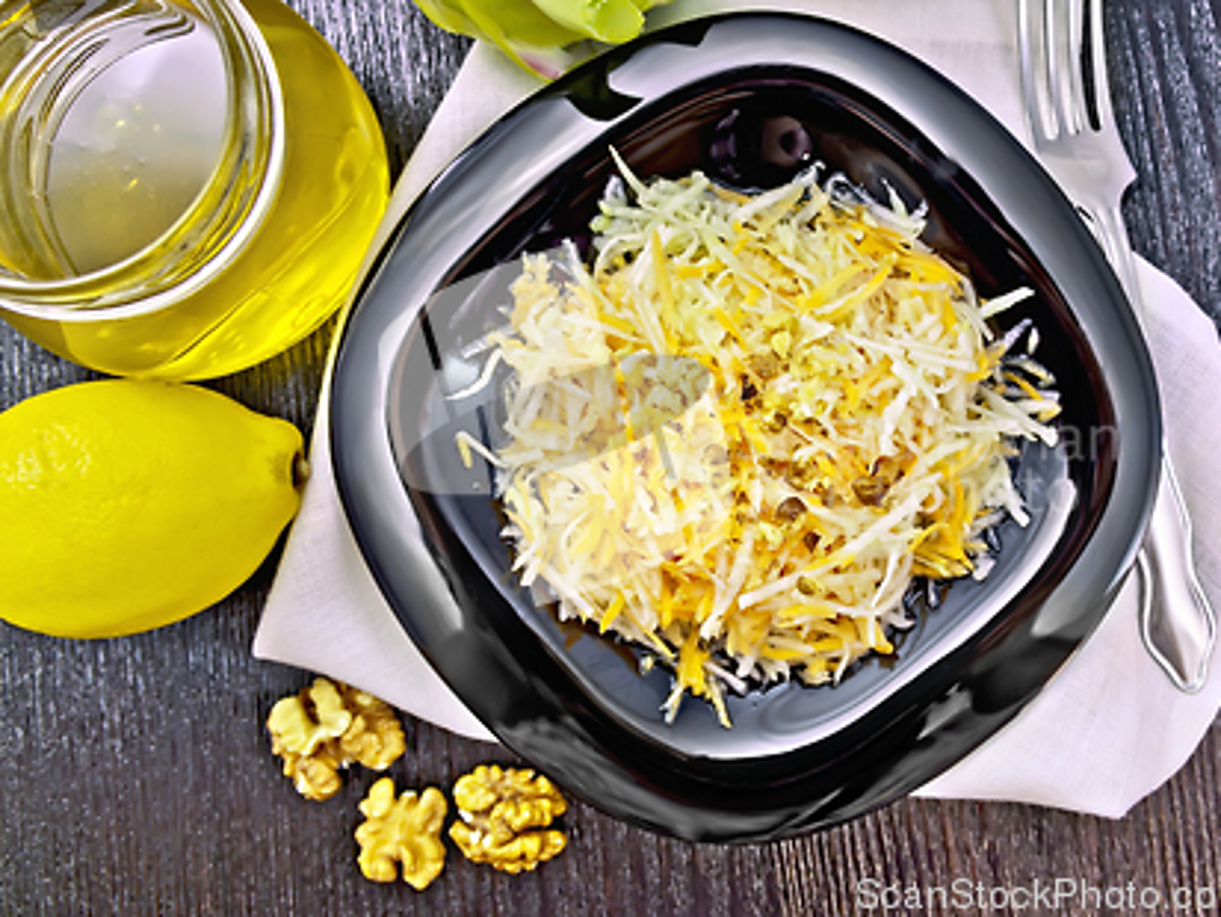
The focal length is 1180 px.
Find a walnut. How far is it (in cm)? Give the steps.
Pixel: (332, 735)
Opposite edges: (273, 743), (397, 726)
Size in pixels = sqrt((397 - 273)^2 + (743 - 726)^2) = 125 px
Real size: about 3.6 cm
Depth = focal length * real size / size in pixels = 1180 * 3.6 / 125 = 34.0 cm
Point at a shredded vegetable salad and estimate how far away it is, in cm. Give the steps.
Pixel: (755, 427)
Opposite edges: (465, 457), (1056, 397)
Size in pixels = sqrt((1056 - 465)^2 + (457 - 397)^2) = 594 px
Real size: about 14.6 cm
Depth = focal length * real size / size in pixels = 1180 * 14.6 / 594 = 29.0 cm
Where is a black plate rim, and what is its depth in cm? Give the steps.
Pixel: (430, 575)
Opposite edges: (702, 835), (708, 19)
Size in pixels = sqrt((708 - 702)^2 + (835 - 19)^2) = 816 px
Real size: about 19.9 cm
Depth = focal length * real size / size in pixels = 1180 * 19.9 / 816 = 28.8 cm
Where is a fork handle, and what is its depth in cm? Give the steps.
Pixel: (1169, 530)
Opposite edges: (1116, 205), (1187, 690)
Size in pixels = sqrt((1187 - 1116)^2 + (690 - 205)^2) = 490 px
Real size: about 13.6 cm
Depth = focal length * real size / size in pixels = 1180 * 13.6 / 490 = 32.8 cm
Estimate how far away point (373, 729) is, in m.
0.339
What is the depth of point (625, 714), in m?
0.293
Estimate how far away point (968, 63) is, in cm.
32.9
